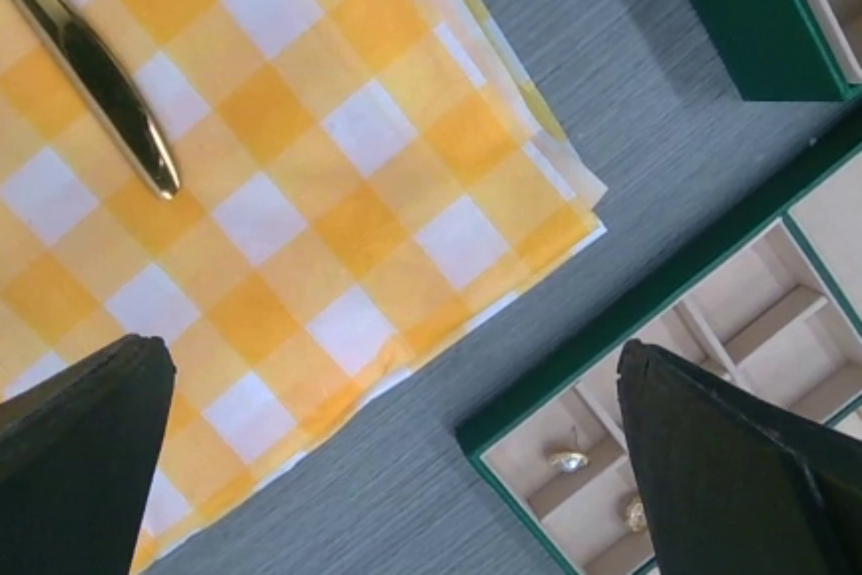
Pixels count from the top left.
Should the TCP slide left or right to align with the box @ 861,293?
Answer:
right
Suppose you drive the end effector forward by 6.8 centimeters. Would you still come up short of the box @ 861,293?
Answer:
yes
